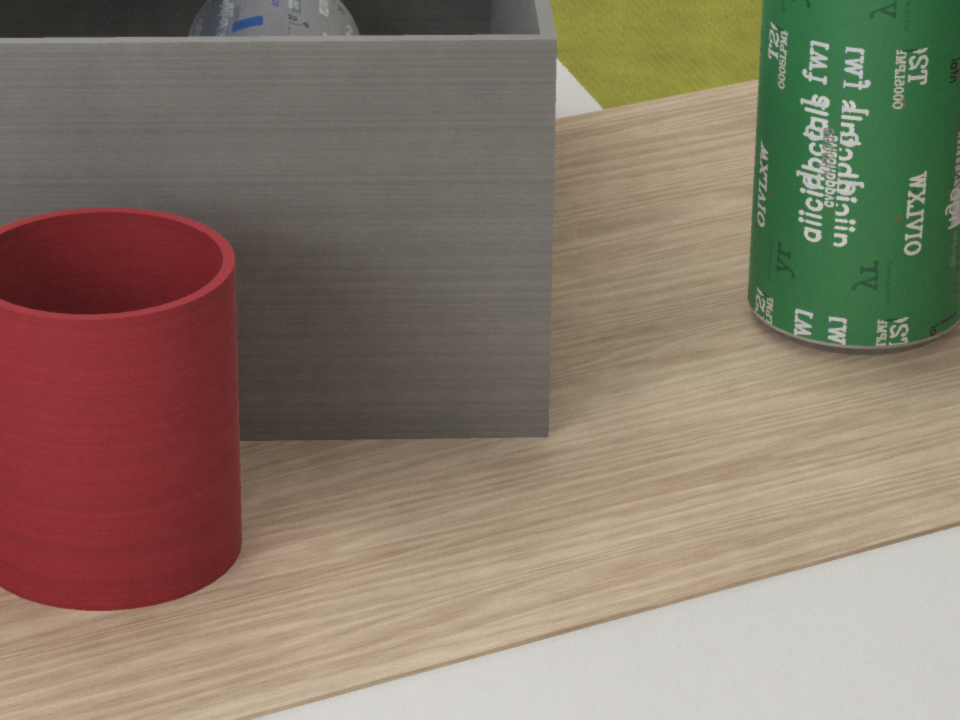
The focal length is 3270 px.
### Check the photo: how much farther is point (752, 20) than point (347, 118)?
~2706 millimetres

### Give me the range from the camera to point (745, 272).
~1033 millimetres

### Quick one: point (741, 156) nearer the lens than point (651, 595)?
No

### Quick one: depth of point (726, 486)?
~904 millimetres

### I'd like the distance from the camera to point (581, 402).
~949 millimetres

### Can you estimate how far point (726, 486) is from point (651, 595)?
~65 millimetres

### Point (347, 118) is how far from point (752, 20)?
~2744 millimetres

